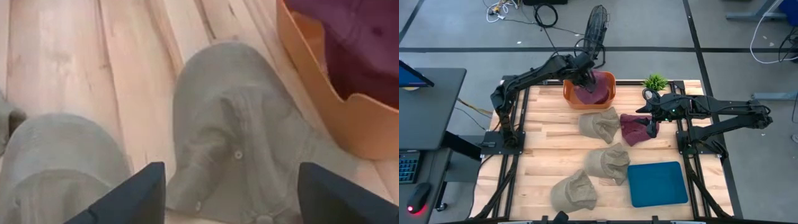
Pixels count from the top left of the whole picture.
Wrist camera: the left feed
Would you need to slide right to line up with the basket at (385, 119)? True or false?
True
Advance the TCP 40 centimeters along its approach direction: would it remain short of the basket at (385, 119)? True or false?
False
